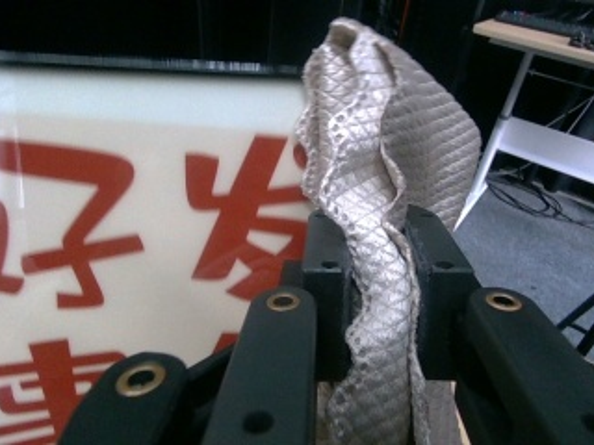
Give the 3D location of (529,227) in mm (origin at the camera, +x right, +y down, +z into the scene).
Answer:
(971, 20, 1602)

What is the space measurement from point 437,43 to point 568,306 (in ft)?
3.504

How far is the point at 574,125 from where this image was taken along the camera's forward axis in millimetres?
1564

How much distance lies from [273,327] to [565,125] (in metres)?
1.922

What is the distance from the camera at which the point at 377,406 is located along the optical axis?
0.076 m

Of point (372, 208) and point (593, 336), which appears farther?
point (593, 336)

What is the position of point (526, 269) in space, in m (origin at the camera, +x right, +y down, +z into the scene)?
(0.825, 0.171, 1.384)

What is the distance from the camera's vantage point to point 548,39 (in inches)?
43.21

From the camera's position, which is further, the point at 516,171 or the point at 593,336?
the point at 516,171

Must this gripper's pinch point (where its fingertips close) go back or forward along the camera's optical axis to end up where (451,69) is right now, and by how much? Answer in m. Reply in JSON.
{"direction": "forward", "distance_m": 1.309}

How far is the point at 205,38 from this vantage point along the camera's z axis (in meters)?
1.373

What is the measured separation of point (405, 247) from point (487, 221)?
1.708 meters

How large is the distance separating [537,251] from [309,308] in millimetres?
1689

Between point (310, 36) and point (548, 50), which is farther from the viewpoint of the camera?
point (310, 36)

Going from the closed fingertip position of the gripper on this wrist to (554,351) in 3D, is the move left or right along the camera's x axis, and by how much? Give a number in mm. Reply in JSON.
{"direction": "right", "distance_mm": 19}

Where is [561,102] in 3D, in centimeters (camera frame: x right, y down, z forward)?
(105.9, -48.0, 152.3)

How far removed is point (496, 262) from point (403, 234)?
149.9 cm

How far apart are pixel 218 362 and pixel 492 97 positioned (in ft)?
5.697

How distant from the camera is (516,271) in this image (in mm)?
1374

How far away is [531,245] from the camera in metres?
1.505

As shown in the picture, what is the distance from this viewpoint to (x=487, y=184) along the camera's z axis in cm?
183.6

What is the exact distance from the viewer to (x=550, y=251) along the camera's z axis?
148.4cm

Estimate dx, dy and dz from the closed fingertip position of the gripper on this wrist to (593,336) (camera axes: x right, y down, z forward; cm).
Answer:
(56.4, 21.9, 63.2)

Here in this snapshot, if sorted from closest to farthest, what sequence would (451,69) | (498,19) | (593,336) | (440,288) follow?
(440,288) < (593,336) < (498,19) < (451,69)

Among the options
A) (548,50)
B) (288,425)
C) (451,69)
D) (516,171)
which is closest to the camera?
(288,425)

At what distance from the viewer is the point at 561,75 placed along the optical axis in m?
1.442

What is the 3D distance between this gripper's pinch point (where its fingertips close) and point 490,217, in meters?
1.716
